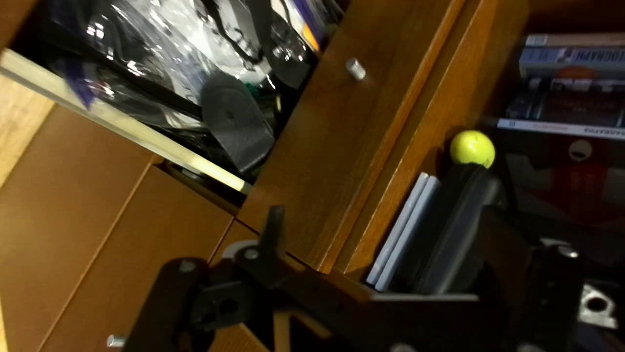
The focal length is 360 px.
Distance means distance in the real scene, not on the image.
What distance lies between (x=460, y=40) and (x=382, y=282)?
0.710 feet

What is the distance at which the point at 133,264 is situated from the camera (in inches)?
17.16

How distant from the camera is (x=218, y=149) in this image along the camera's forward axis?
0.372 metres

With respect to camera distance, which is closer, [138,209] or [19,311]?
[138,209]

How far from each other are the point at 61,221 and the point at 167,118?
437 millimetres

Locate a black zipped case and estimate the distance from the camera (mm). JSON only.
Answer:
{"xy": [454, 230], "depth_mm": 277}

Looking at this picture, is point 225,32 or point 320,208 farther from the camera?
point 225,32

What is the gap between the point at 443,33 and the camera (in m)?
0.308

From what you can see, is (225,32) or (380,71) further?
(225,32)

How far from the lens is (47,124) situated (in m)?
0.926

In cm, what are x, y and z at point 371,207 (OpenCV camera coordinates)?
(4.7, 2.4, 29.3)

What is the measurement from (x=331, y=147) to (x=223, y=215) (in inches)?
5.44

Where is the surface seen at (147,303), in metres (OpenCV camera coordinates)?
(-0.043, 0.032, 0.092)

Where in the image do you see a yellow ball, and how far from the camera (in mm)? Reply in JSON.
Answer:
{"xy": [472, 149], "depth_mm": 320}

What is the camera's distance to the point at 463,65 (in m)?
0.320

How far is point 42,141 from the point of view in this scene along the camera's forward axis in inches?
35.43

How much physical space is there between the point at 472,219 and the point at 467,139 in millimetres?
82

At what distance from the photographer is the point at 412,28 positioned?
32.1 cm

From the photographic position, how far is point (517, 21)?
1.216 feet
